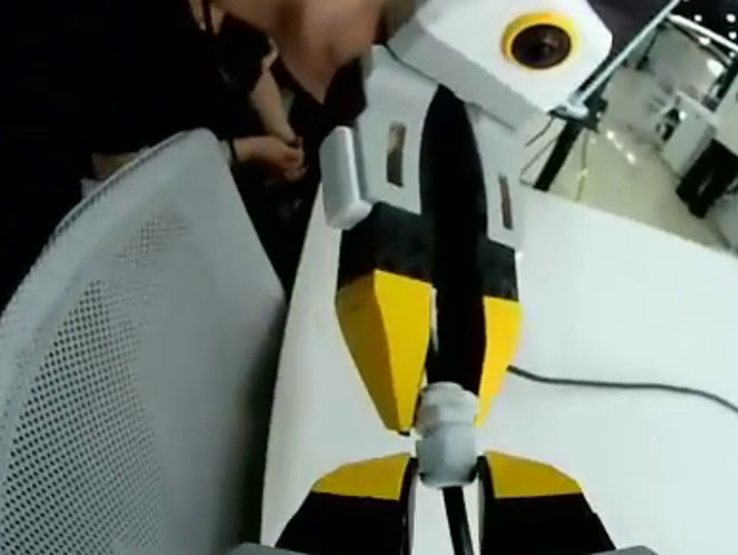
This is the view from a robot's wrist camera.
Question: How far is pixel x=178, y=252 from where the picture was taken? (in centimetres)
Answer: Around 23.8 centimeters.

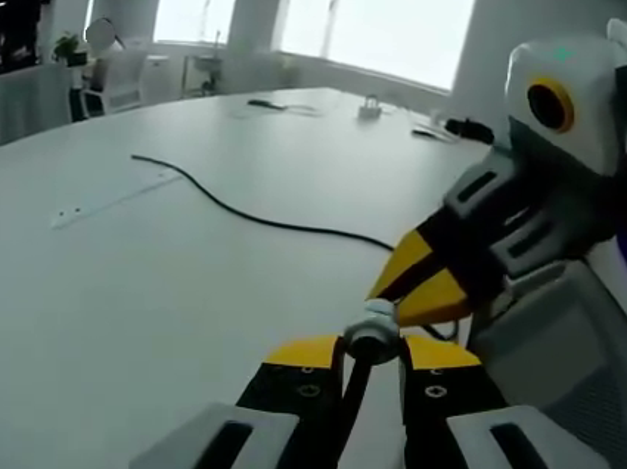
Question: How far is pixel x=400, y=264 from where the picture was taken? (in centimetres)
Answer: Around 16.7 centimeters.

